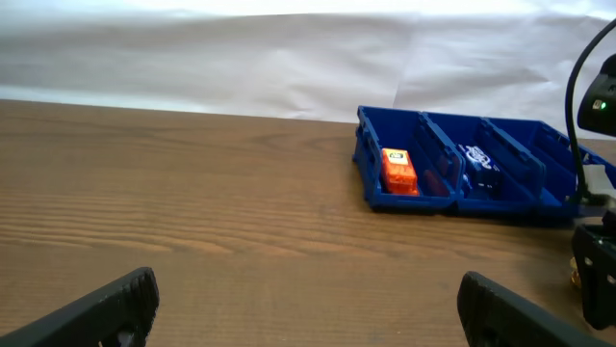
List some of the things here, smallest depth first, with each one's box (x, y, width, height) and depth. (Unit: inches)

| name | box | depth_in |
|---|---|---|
| blue plastic bin | [353, 106, 225, 112] | 14.6 |
| orange box | [382, 148, 38, 48] | 15.5 |

